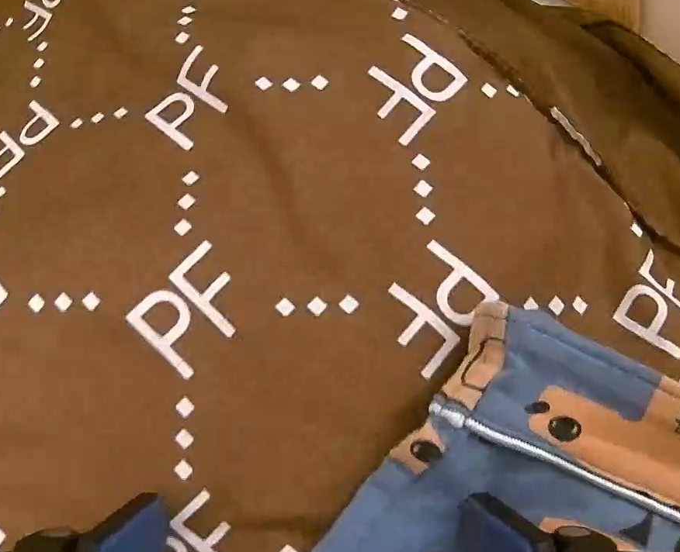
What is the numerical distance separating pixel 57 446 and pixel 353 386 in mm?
85

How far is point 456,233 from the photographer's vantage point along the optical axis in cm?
16.7

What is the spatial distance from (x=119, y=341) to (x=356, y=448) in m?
0.073

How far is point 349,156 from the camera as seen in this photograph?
0.571ft

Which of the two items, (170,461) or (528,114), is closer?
(170,461)

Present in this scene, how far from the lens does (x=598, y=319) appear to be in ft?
0.526

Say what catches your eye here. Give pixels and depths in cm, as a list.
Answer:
- blue pants (540,470): 13.3 cm

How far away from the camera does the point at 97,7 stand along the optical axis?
203 mm

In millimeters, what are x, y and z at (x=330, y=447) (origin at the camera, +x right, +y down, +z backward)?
(-2, 46, -148)

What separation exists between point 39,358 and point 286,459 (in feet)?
0.254

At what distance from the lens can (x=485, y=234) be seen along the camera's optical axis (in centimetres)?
16.7

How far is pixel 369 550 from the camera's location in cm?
12.9

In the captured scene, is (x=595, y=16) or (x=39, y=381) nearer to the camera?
(x=39, y=381)

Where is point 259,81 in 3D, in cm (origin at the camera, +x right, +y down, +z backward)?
(-2.6, -6.5, -18.2)

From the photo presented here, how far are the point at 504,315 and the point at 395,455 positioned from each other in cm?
4.7

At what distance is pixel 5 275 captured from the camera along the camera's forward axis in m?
0.160

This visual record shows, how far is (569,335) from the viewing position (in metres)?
0.141
